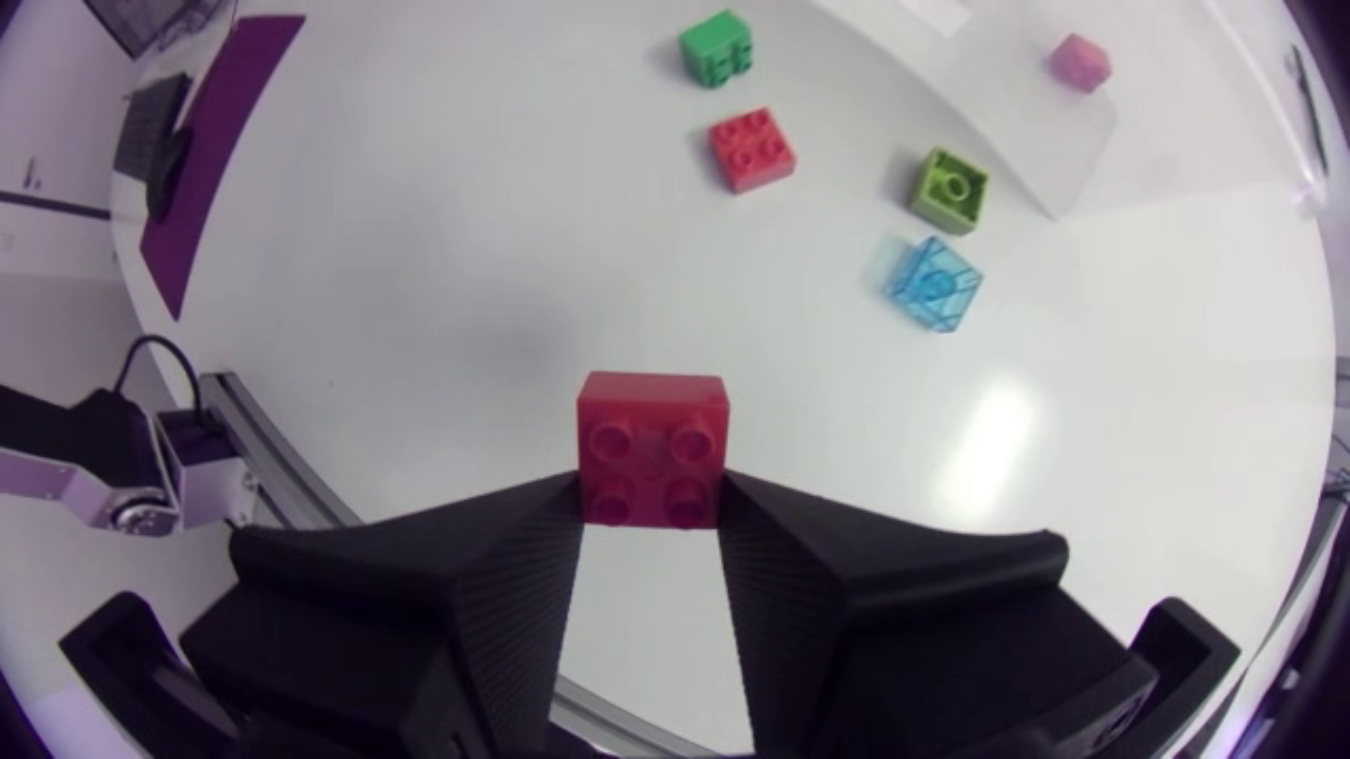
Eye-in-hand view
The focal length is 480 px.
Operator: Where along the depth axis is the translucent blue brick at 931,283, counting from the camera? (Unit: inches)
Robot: That's 7.3 in.
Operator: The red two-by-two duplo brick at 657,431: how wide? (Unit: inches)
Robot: The red two-by-two duplo brick at 657,431: about 1.2 in.
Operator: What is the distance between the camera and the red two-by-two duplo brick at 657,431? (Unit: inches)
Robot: Somewhere near 3.8 in.
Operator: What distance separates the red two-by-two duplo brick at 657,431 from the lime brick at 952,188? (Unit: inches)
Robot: Around 7.6 in, point to point.
